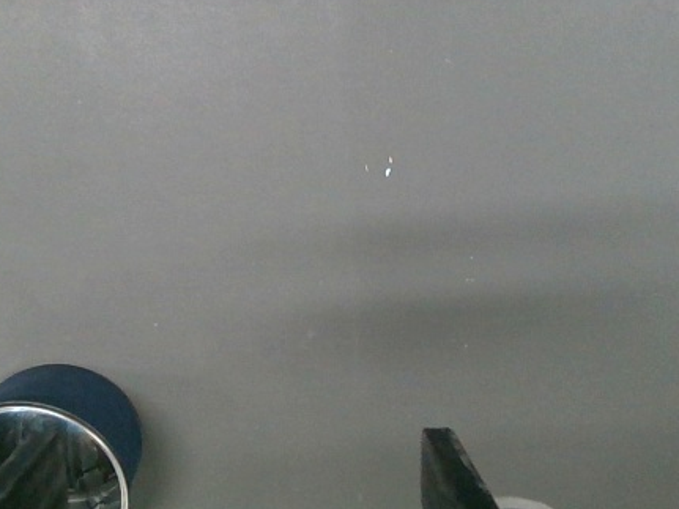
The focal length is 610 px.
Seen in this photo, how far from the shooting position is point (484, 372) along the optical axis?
0.600m

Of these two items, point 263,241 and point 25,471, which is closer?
point 25,471

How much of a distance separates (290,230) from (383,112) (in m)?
0.131

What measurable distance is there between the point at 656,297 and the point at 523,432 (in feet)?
0.586

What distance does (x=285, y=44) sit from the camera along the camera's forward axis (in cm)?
50.2

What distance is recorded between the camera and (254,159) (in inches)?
20.68

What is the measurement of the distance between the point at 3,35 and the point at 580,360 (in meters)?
0.594

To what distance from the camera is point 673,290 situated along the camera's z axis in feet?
1.950

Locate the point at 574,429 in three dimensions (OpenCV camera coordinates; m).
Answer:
(0.229, 0.172, 0.625)

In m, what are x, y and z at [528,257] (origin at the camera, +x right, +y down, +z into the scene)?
(0.170, 0.003, 0.573)

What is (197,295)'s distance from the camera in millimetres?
553

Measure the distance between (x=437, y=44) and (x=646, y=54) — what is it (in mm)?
178

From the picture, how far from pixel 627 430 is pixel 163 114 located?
53.7cm

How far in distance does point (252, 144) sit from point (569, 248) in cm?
30.1

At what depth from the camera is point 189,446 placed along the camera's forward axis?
0.595m

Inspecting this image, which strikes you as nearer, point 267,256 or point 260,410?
point 267,256

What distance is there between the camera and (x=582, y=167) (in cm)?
55.4

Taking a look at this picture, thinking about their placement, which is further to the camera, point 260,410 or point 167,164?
point 260,410

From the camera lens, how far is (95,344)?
55.6 cm

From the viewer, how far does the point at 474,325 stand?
586 millimetres

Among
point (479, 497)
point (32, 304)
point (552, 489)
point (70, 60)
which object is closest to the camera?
point (479, 497)

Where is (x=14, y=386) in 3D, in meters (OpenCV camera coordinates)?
(-0.293, 0.120, 0.529)

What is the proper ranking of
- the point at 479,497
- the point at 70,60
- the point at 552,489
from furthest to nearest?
the point at 552,489 → the point at 70,60 → the point at 479,497
